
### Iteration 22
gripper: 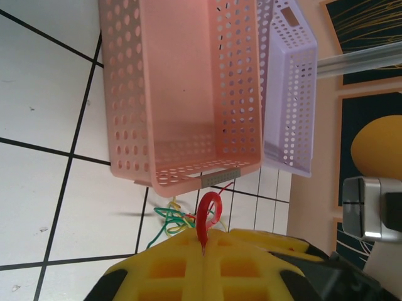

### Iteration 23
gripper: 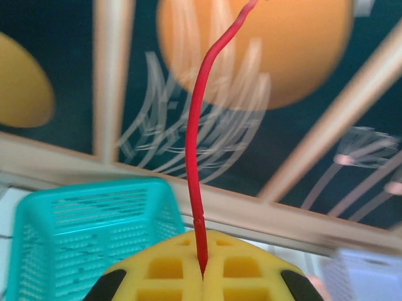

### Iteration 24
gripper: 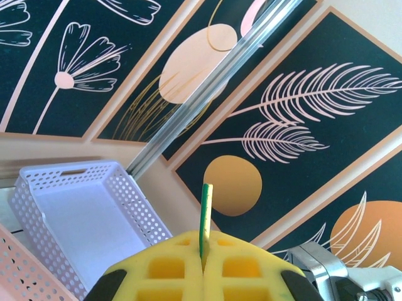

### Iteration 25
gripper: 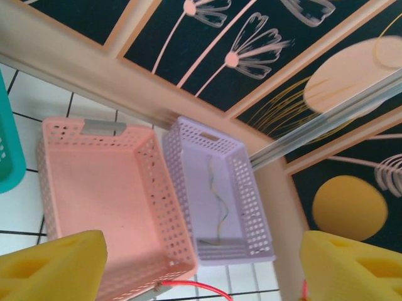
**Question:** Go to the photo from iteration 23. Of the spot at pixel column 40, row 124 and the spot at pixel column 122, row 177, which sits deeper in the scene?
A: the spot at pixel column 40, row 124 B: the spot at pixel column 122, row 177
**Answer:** B

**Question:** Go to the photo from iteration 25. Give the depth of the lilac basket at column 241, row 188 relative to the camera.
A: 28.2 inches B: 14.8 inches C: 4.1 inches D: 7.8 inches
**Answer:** A

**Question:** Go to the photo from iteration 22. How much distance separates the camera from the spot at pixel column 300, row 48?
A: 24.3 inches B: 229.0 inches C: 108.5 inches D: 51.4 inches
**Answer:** A

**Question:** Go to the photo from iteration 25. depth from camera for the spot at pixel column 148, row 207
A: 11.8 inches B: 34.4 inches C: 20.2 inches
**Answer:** C

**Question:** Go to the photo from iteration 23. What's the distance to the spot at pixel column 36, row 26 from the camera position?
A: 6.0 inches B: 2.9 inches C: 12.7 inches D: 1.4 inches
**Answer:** C

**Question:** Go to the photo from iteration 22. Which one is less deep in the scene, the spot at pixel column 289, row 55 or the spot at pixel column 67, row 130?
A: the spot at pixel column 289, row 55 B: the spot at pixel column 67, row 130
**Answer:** B

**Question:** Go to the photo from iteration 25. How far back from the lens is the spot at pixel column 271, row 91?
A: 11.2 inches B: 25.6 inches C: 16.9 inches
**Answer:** B

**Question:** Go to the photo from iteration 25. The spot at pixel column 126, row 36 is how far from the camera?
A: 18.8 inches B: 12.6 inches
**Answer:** A

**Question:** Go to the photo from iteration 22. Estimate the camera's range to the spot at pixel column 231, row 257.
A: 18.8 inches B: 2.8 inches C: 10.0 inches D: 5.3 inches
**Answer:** B

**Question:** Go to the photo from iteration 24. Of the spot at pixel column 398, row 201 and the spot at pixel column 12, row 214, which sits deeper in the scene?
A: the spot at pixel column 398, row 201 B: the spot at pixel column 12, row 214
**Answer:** A

